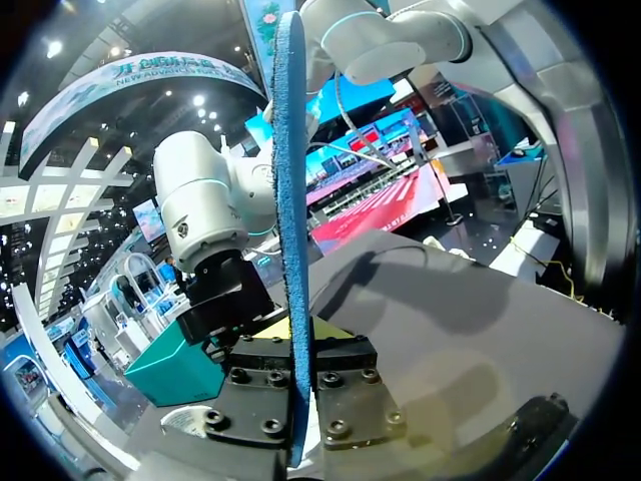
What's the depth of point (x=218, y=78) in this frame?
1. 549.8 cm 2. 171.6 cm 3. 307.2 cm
3

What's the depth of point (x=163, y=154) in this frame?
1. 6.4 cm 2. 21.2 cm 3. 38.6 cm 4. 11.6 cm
2

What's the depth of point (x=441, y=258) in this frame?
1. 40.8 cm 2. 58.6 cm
1

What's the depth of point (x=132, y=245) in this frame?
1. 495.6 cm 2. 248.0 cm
1

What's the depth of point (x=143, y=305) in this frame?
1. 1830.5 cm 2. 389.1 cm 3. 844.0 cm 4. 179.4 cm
2

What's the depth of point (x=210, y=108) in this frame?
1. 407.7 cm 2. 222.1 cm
1

